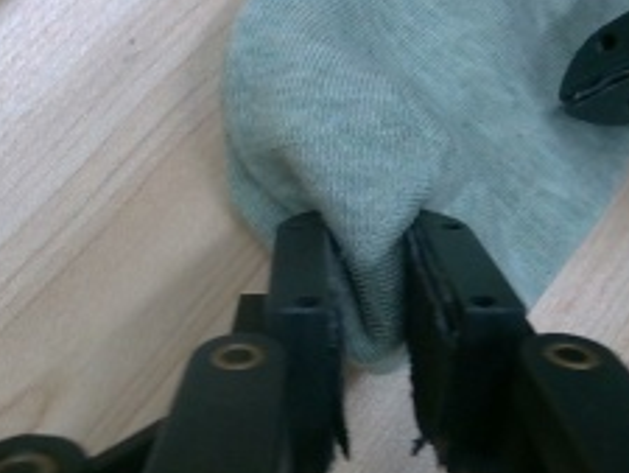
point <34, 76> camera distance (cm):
10.7
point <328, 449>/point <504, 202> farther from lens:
point <504, 202>
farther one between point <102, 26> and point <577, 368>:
point <102, 26>
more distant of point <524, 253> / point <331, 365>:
point <524, 253>
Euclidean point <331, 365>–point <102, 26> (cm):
7.5
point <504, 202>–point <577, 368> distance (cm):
4.6
